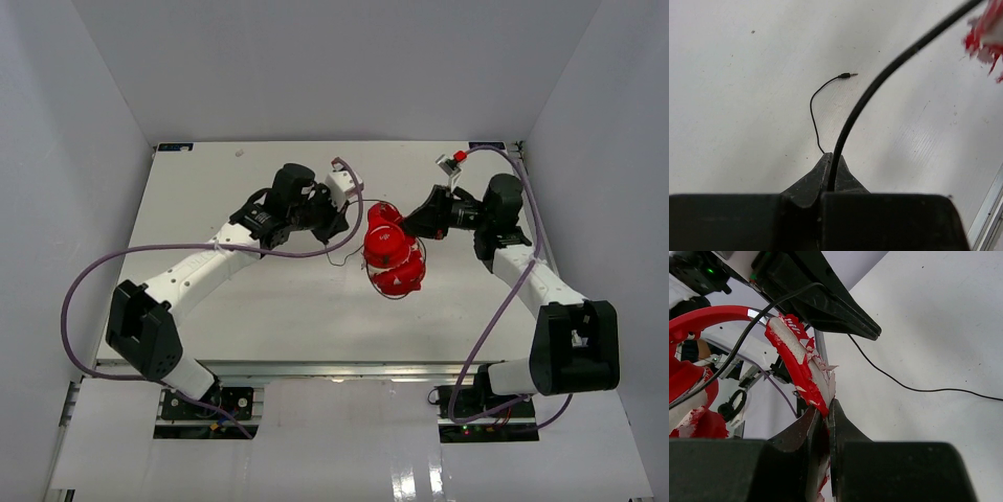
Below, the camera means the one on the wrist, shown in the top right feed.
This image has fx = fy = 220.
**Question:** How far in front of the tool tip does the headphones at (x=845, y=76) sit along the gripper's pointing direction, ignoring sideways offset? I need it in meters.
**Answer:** 0.230 meters more.

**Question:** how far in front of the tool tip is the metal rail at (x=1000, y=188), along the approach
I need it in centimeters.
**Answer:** 7.4 centimeters.

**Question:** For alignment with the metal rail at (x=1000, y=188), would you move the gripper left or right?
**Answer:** Going by the photo, right.

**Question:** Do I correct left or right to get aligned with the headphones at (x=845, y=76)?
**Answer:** That's right.

